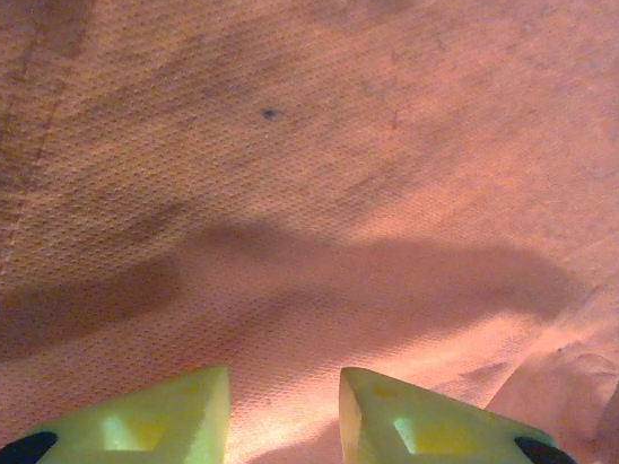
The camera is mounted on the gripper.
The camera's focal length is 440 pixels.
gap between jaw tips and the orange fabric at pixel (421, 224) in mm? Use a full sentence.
The orange fabric sits 68 millimeters from the gripper's fingertips.
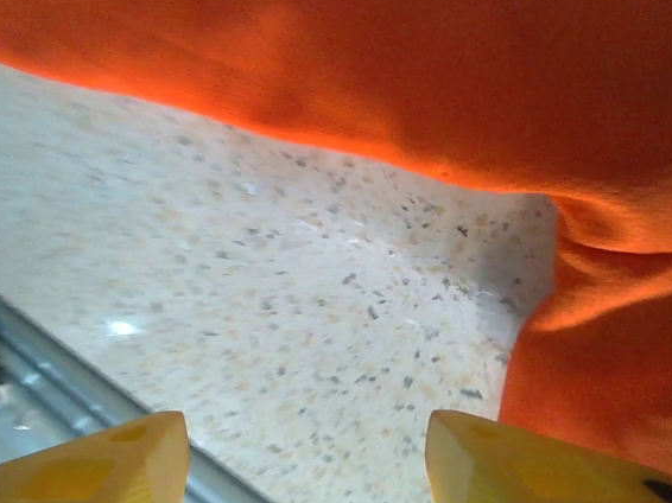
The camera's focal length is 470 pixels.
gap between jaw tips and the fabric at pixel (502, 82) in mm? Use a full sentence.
The fabric sits 79 millimeters from the gripper's fingertips.
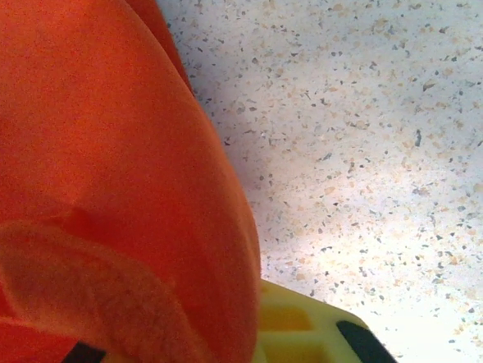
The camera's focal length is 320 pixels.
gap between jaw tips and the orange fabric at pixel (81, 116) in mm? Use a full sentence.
The orange fabric at pixel (81, 116) sits 133 millimeters from the gripper's fingertips.
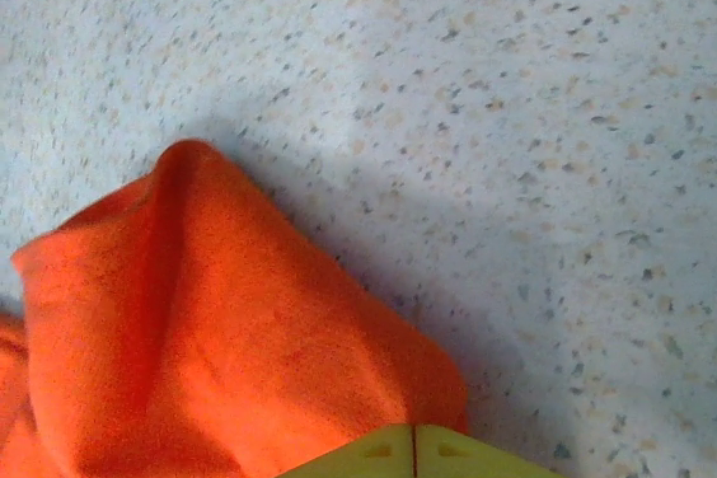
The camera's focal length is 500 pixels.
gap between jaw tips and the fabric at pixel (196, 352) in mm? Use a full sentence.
The fabric sits 76 millimeters from the gripper's fingertips.
